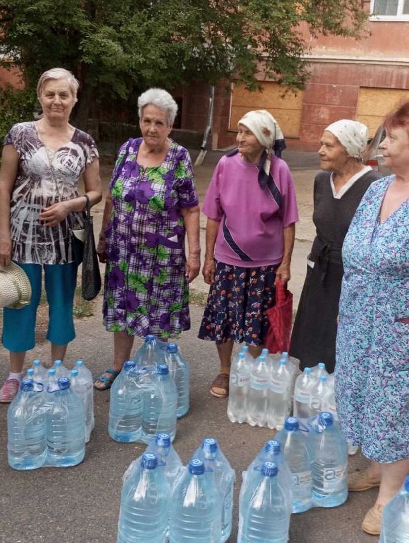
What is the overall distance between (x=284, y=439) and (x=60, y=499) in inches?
43.1

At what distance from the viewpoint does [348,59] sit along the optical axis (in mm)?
16972

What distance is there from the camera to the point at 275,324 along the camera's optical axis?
3711 millimetres

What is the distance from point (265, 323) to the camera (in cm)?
380

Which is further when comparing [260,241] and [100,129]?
[100,129]

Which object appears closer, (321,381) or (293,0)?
(321,381)

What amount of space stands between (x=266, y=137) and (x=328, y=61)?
14.9 meters

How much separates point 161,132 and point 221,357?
1.53 m

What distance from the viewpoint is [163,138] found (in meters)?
3.55

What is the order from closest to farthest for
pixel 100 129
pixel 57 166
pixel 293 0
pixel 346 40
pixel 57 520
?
pixel 57 520 → pixel 57 166 → pixel 293 0 → pixel 100 129 → pixel 346 40

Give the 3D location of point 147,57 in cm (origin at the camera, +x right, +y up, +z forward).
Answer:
(-95, 352, 997)

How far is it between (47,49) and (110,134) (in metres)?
3.37

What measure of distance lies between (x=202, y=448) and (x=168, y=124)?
1.88m

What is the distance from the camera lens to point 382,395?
8.56ft

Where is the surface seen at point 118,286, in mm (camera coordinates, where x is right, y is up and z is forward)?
(-538, -91, 3806)

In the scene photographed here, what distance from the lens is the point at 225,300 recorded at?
12.6ft

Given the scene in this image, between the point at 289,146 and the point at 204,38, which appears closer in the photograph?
the point at 204,38

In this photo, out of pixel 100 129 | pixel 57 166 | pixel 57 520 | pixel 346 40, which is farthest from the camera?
pixel 346 40

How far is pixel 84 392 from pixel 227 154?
1.65 m

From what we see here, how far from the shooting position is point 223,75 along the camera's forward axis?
41.1 ft

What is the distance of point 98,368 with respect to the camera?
4384 millimetres

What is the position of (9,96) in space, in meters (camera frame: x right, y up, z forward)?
(-3.70, 3.31, 11.45)

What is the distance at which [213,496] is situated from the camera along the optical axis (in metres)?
2.47
